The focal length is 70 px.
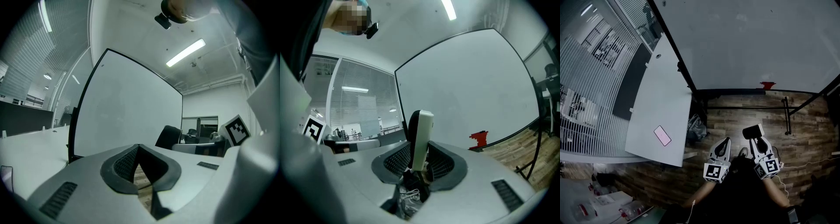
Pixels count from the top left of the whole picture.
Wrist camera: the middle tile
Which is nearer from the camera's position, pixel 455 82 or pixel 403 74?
pixel 455 82

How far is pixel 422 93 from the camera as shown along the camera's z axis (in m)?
0.468

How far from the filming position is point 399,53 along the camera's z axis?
51.40 inches

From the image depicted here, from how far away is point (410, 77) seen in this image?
1.701 feet

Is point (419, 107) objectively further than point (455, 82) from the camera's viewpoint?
Yes

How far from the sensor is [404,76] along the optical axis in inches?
21.73

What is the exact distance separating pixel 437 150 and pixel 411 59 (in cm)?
69.2

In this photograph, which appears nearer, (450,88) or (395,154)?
(395,154)

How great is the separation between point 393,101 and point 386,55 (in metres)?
1.139

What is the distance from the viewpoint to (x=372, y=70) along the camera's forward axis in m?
1.104

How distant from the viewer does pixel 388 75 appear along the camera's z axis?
1.379m

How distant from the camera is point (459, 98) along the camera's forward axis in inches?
13.79

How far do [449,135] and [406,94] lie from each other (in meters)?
0.442

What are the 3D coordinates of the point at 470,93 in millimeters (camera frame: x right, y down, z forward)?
(283, -100, 318)

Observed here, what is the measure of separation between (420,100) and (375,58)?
1626mm

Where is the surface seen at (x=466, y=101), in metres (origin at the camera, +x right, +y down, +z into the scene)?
(0.263, -0.053, 0.330)

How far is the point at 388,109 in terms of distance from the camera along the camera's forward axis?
1.226 meters

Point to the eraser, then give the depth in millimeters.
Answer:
[422, 140], 103 millimeters
